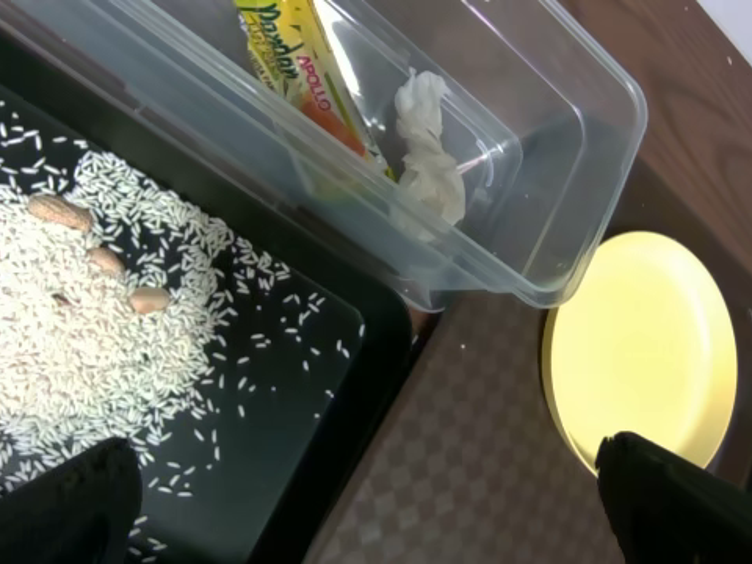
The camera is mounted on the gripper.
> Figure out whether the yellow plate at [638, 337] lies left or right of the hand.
right
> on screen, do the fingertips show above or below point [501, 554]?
above
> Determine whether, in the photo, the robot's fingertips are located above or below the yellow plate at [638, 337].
below
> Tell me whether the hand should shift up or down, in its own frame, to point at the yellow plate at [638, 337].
down
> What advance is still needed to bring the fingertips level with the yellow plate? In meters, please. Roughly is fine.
0.25
